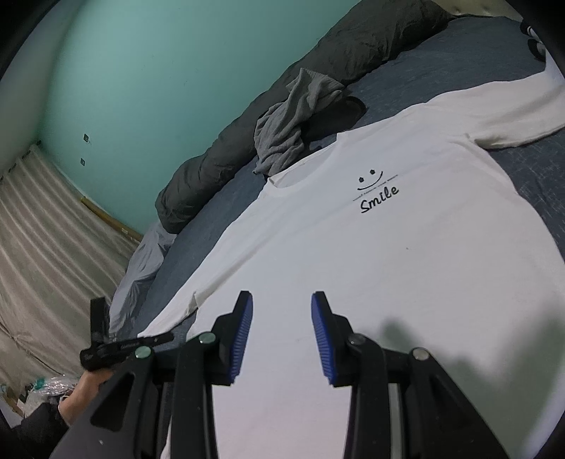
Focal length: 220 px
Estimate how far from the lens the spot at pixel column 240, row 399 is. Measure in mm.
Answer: Relative to the camera, the spot at pixel column 240, row 399 sits at a depth of 201 millimeters.
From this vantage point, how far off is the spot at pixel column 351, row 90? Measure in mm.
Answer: Looking through the camera, the spot at pixel column 351, row 90 is about 578 millimeters away.
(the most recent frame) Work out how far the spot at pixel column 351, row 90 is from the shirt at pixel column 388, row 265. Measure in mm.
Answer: The distance separating the spot at pixel column 351, row 90 and the shirt at pixel column 388, row 265 is roughly 685 millimeters.
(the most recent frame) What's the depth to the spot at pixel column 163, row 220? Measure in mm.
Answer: In camera coordinates, the spot at pixel column 163, row 220 has a depth of 1147 millimeters.
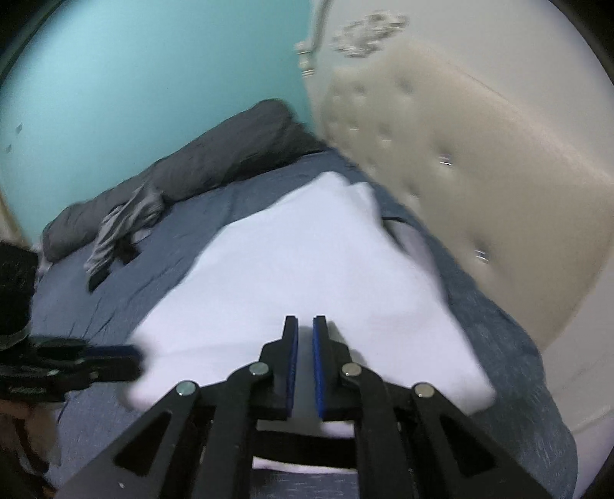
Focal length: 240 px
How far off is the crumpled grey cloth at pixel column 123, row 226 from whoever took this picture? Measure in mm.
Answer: The crumpled grey cloth at pixel column 123, row 226 sits 726 millimeters from the camera.
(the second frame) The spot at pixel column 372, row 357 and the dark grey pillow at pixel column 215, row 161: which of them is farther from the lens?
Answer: For the spot at pixel column 372, row 357 versus the dark grey pillow at pixel column 215, row 161, the deeper object is the dark grey pillow at pixel column 215, row 161.
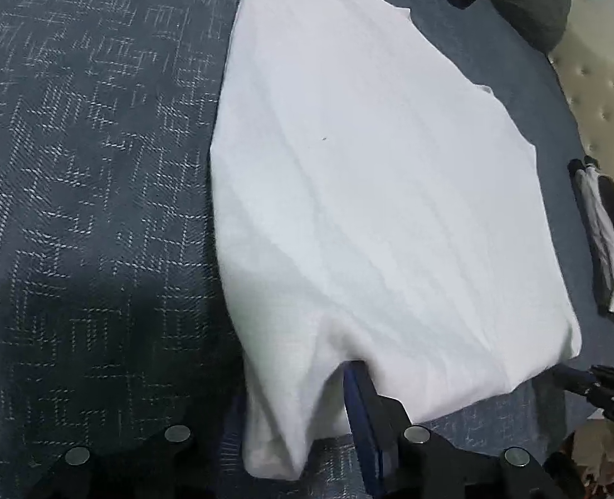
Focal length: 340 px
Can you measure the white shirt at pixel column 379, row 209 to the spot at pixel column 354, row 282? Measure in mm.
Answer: The white shirt at pixel column 379, row 209 and the spot at pixel column 354, row 282 are 53 millimeters apart.
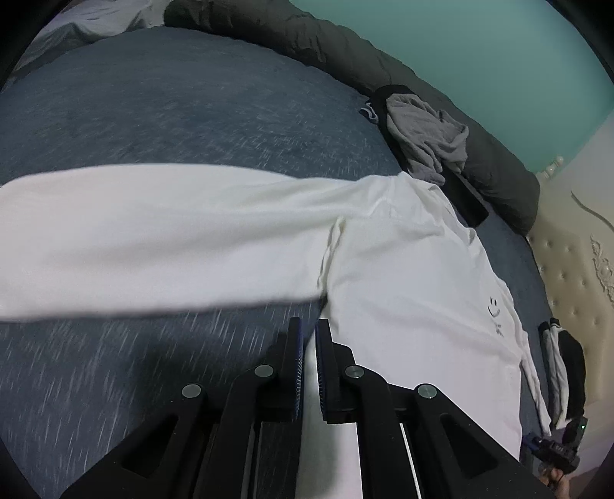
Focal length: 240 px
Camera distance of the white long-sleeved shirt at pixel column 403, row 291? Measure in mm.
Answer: The camera is separated from the white long-sleeved shirt at pixel column 403, row 291 by 207 millimeters.
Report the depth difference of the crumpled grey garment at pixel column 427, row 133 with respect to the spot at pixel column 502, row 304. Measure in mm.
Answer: The crumpled grey garment at pixel column 427, row 133 sits deeper in the scene than the spot at pixel column 502, row 304, by 113 millimeters.
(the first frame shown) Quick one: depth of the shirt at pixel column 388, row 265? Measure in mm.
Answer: From the lens, the shirt at pixel column 388, row 265 is about 174 millimeters away.
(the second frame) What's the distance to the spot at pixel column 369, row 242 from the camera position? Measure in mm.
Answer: The spot at pixel column 369, row 242 lies at roughly 141 millimeters from the camera.
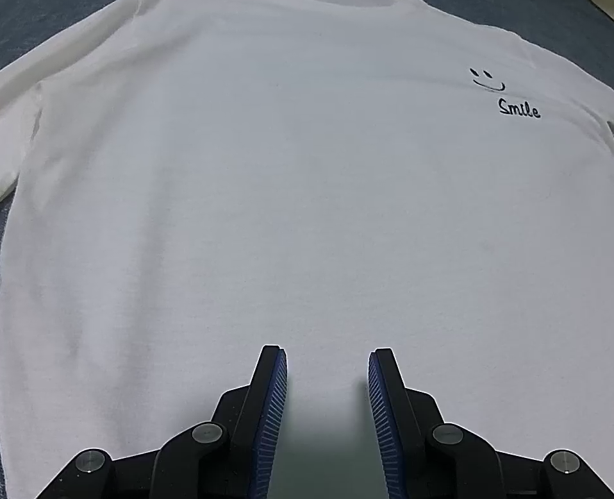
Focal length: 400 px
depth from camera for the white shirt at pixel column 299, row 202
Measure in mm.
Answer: In this image, the depth of the white shirt at pixel column 299, row 202 is roughly 194 millimeters.
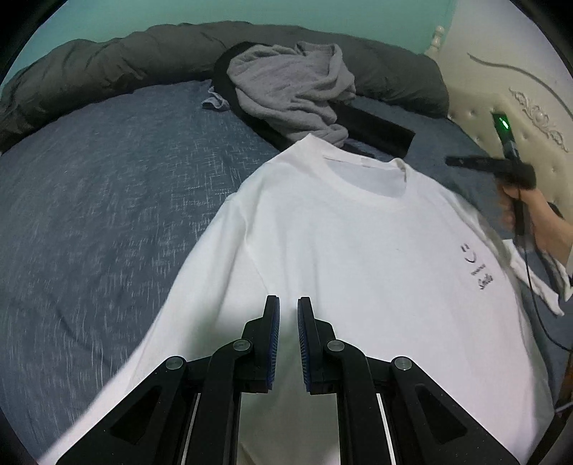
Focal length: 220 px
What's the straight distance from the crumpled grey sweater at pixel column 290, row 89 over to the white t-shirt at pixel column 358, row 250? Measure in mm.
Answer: The 3D distance between the crumpled grey sweater at pixel column 290, row 89 and the white t-shirt at pixel column 358, row 250 comes to 285 millimeters.
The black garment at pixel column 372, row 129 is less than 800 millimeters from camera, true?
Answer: yes
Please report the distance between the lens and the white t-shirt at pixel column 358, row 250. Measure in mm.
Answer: The z-distance from the camera to the white t-shirt at pixel column 358, row 250 is 200 millimeters.
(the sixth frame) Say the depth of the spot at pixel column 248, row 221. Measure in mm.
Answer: From the look of it, the spot at pixel column 248, row 221 is 182 millimeters from the camera.
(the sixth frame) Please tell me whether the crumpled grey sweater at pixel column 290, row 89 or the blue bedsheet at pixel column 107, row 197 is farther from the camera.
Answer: Of the crumpled grey sweater at pixel column 290, row 89 and the blue bedsheet at pixel column 107, row 197, the more remote from the camera is the crumpled grey sweater.
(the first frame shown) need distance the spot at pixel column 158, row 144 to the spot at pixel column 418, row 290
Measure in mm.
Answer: The distance separating the spot at pixel column 158, row 144 and the spot at pixel column 418, row 290 is roughly 1555 millimeters.
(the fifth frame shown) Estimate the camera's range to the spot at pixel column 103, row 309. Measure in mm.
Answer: The depth of the spot at pixel column 103, row 309 is 143 millimeters.
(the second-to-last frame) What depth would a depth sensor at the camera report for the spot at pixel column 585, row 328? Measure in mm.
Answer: The camera sees the spot at pixel column 585, row 328 at a depth of 181 millimeters.
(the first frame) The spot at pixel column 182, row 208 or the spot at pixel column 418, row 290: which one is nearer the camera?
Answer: Comparing the spot at pixel column 182, row 208 and the spot at pixel column 418, row 290, the smaller distance from the camera belongs to the spot at pixel column 418, row 290.
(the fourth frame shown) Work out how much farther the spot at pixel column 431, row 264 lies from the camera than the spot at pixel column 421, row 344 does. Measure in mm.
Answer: The distance from the camera to the spot at pixel column 431, row 264 exceeds that to the spot at pixel column 421, row 344 by 68 millimeters.
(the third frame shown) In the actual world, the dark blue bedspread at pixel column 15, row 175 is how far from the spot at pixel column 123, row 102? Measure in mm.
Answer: Measured in 3D, the distance from the dark blue bedspread at pixel column 15, row 175 to the spot at pixel column 123, row 102 is 58 millimeters.
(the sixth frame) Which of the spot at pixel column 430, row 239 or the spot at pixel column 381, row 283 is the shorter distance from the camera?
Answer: Of the spot at pixel column 430, row 239 and the spot at pixel column 381, row 283, the one in front from the camera's view is the spot at pixel column 381, row 283.
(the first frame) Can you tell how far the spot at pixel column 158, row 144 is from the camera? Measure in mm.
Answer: The spot at pixel column 158, row 144 has a depth from the camera of 1180 millimeters.
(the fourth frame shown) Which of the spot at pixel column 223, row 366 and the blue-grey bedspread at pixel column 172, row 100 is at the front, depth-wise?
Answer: Of the blue-grey bedspread at pixel column 172, row 100 and the spot at pixel column 223, row 366, the one nearer the lens is the spot at pixel column 223, row 366.
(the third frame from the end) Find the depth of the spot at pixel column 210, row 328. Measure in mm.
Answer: The spot at pixel column 210, row 328 appears at a camera distance of 126 millimeters.
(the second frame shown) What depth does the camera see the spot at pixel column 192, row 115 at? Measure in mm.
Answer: Measured from the camera, the spot at pixel column 192, row 115 is 942 millimeters away.
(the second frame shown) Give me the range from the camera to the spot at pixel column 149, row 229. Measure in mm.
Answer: The distance from the camera to the spot at pixel column 149, row 229 is 793 millimeters.
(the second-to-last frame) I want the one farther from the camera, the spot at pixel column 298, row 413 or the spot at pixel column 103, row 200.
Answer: Between the spot at pixel column 298, row 413 and the spot at pixel column 103, row 200, the greater distance from the camera belongs to the spot at pixel column 103, row 200.
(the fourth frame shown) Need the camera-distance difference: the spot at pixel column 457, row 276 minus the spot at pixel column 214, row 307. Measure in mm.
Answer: The spot at pixel column 457, row 276 is more remote from the camera than the spot at pixel column 214, row 307 by 160 millimeters.
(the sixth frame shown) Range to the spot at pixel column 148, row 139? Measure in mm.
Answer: From where the picture was taken, the spot at pixel column 148, row 139 is about 254 millimeters away.
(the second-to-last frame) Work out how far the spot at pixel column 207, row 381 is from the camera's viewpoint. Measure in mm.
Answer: The range from the camera to the spot at pixel column 207, row 381 is 139 millimeters.
